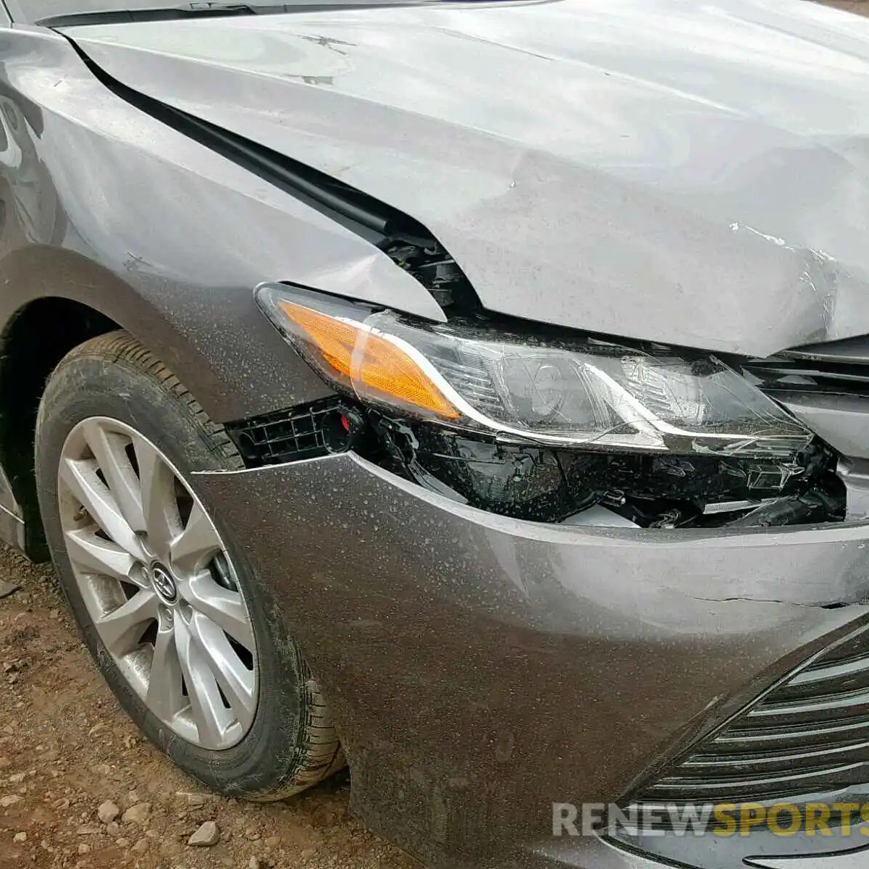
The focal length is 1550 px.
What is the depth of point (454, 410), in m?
1.555
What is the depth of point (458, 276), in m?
1.625
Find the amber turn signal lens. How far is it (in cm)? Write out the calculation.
Location: (366, 364)
Endpoints: (278, 306), (458, 415)
Size in pixels = sqrt((458 - 278)**2 + (415 - 306)**2) = 210 px
Real size ~ 21.4 cm
Distance from the camera = focal length * real size / size in pixels = 1550 * 21.4 / 210 = 158.0 cm
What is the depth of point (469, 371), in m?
1.567
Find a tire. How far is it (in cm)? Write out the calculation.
Location: (258, 676)
Endpoints: (70, 353), (269, 797)
Size in pixels = sqrt((269 - 70)**2 + (797 - 353)**2) = 487 px
Real size ~ 60.1 cm
Distance from the camera = focal length * real size / size in pixels = 1550 * 60.1 / 487 = 191.3 cm
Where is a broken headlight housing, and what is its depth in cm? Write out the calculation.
Location: (555, 415)
Endpoints: (263, 308), (833, 503)
Size in pixels = sqrt((833 - 263)**2 + (503 - 308)**2) = 602 px
Real size ~ 61.7 cm
Distance from the camera = focal length * real size / size in pixels = 1550 * 61.7 / 602 = 158.9 cm
